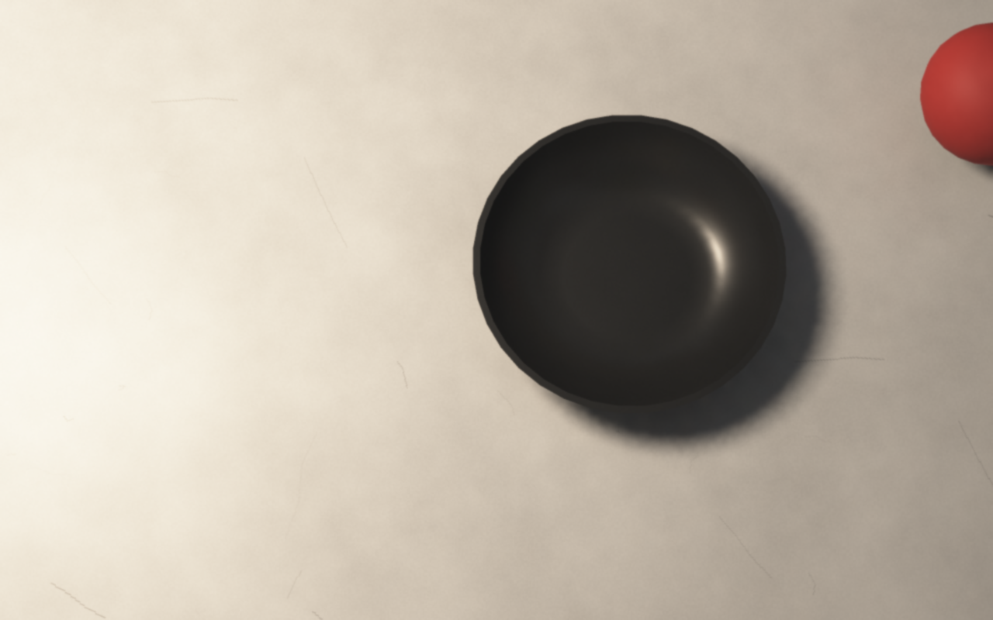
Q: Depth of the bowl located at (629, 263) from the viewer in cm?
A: 93.1 centimetres.
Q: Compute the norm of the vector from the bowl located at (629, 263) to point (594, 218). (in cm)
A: 2.5 centimetres.
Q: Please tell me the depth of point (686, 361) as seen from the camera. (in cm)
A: 91.4 centimetres.
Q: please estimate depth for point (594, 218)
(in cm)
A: 93.6 centimetres.
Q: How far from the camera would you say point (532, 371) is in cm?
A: 89.4 centimetres.
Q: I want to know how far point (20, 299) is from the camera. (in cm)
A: 93.0 centimetres.
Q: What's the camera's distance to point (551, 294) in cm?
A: 92.7 centimetres.
